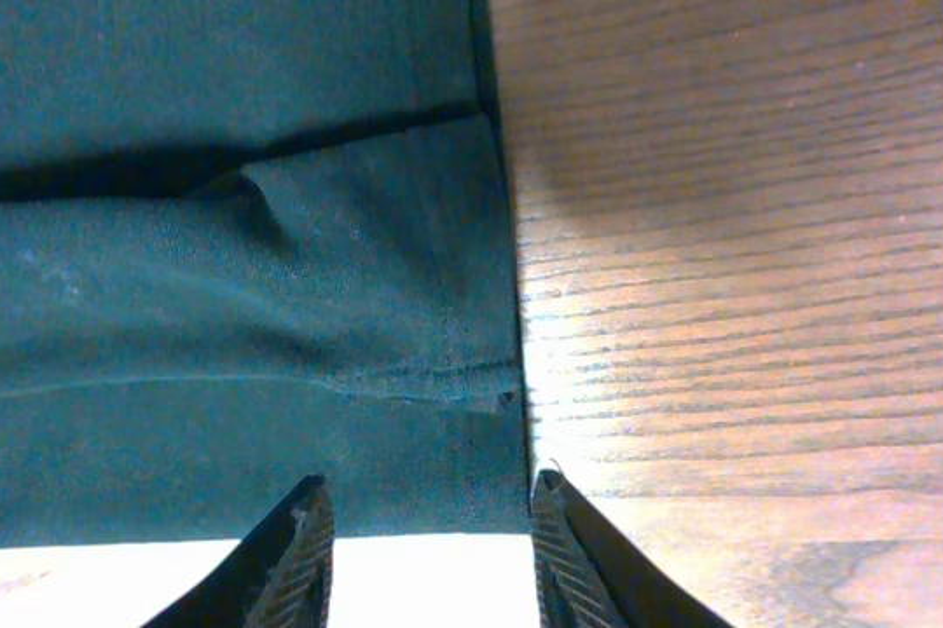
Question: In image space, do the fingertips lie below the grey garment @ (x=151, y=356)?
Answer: Yes.

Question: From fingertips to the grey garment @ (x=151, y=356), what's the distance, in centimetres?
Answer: Approximately 11.4 centimetres.

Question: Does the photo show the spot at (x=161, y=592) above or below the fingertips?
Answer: Below.

